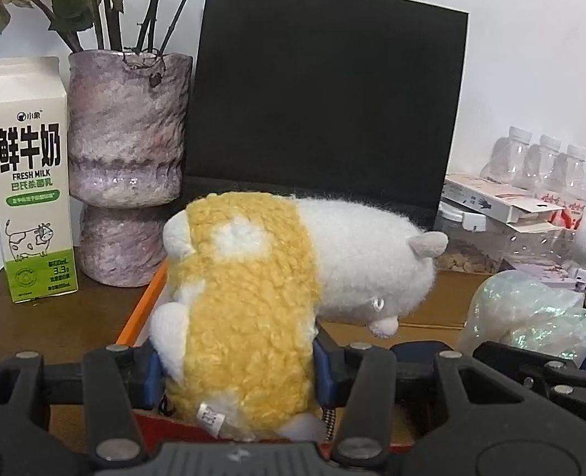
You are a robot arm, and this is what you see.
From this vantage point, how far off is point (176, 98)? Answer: 35.1 centimetres, roughly.
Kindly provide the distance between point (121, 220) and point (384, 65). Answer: Looks like 28.7 centimetres.
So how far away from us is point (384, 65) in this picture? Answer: Estimated at 34.7 centimetres.
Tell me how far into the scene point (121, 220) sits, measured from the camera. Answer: 37.4 centimetres or so.
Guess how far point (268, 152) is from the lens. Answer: Roughly 36.9 centimetres.
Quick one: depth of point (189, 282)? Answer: That's 12.8 centimetres.
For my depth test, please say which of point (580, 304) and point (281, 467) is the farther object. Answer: It would be point (580, 304).
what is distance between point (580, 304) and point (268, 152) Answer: About 28.5 centimetres apart.
